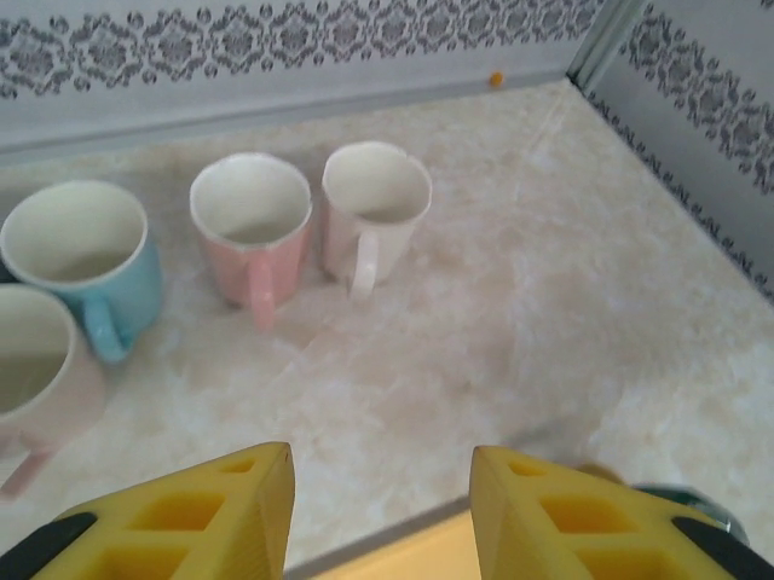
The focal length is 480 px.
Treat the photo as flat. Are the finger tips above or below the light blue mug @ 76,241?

below

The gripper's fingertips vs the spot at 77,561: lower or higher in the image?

higher

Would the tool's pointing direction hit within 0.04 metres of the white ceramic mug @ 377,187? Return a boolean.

true

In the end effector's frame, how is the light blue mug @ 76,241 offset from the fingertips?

0.214 metres left, 0.039 metres down, 0.241 metres forward

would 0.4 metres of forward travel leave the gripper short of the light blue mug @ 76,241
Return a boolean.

false

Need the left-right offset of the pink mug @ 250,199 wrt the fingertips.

0.099 metres left

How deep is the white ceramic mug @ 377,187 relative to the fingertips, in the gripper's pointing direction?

0.318 metres

